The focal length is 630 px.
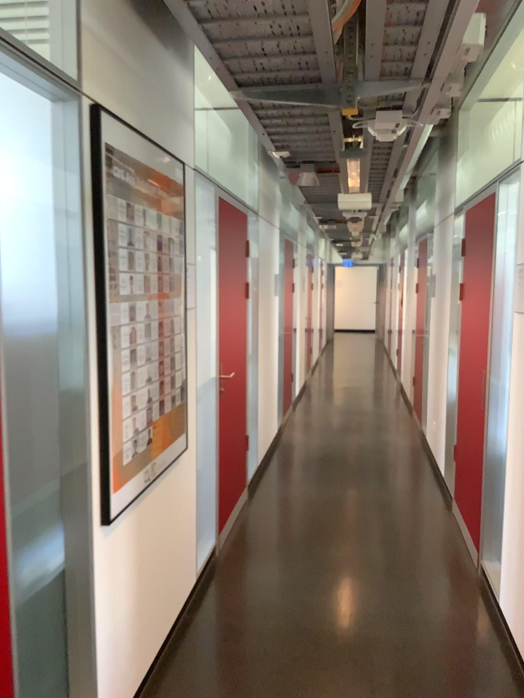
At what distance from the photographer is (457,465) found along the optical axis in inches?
170

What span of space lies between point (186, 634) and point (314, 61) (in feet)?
7.99

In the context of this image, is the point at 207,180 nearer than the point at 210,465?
Yes

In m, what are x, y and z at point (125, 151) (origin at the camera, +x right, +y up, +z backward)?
(-0.46, 0.66, -2.11)

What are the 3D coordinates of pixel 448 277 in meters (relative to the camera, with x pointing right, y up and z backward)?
(1.36, 0.53, -4.54)

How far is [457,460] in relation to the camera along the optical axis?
4.33 m

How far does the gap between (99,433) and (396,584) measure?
6.81ft

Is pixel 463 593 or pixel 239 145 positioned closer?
pixel 463 593

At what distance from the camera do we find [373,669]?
261 cm

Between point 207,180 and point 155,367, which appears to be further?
point 207,180

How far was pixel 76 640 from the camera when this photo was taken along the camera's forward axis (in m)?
2.00

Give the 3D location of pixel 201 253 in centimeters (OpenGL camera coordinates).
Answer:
(-31, 49, -318)

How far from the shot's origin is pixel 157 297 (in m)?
2.43

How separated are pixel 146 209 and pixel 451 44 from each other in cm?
115

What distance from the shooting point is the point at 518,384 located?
2712mm

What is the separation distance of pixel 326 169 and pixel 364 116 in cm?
145

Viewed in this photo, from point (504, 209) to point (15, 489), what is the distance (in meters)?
2.73

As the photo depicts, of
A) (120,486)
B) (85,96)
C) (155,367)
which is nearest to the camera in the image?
(85,96)

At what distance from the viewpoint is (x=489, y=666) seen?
263cm

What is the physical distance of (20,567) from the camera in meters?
1.62

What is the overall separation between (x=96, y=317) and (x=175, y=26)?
1396 millimetres

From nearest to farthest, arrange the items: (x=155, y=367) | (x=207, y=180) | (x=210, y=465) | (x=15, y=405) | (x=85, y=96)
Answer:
(x=15, y=405), (x=85, y=96), (x=155, y=367), (x=207, y=180), (x=210, y=465)

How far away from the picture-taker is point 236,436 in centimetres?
436
